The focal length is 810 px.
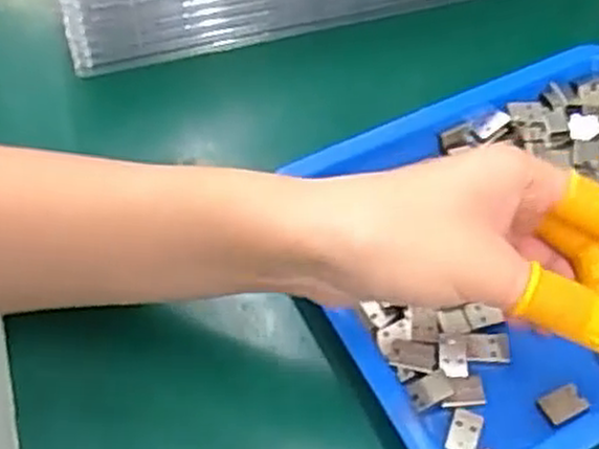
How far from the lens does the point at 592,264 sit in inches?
11.89

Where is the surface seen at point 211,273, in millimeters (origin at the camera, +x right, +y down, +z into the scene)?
(-33, 17, 305)

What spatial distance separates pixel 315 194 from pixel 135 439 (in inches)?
5.44

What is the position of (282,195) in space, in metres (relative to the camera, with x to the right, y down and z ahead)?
(-0.006, -0.011, 0.289)

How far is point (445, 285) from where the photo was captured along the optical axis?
0.275 meters

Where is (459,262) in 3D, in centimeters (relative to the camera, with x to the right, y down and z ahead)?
(5.3, 1.2, 27.0)

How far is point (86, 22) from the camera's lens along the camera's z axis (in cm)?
44.7

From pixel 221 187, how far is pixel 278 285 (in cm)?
4.1

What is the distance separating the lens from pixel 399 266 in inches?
10.74

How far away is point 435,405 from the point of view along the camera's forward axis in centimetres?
33.3

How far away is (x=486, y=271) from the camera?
10.64 inches

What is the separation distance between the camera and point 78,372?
361 mm

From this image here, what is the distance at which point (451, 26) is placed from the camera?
496mm

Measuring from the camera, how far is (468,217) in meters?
0.274
